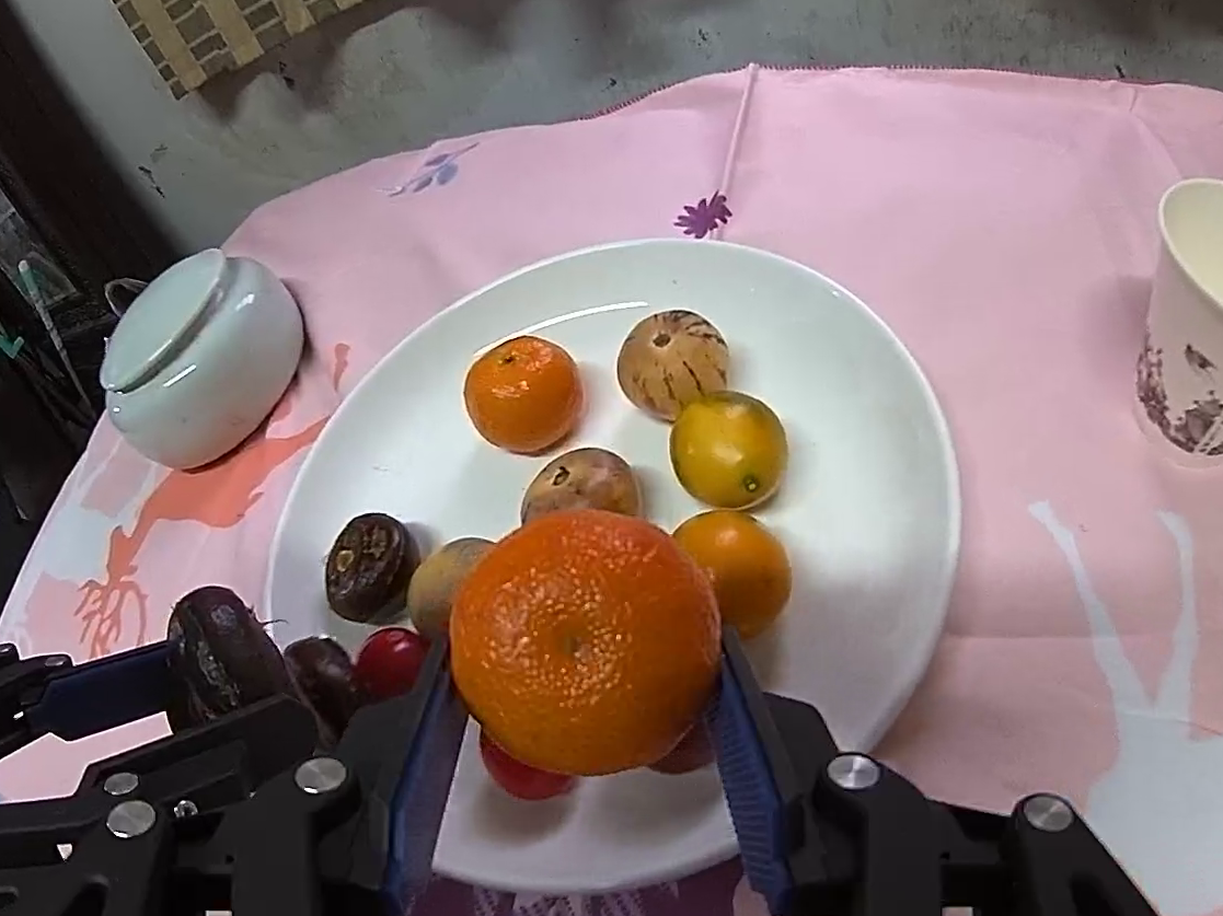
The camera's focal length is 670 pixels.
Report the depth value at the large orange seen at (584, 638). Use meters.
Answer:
0.100 meters
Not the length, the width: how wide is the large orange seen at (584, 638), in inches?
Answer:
1.7 inches
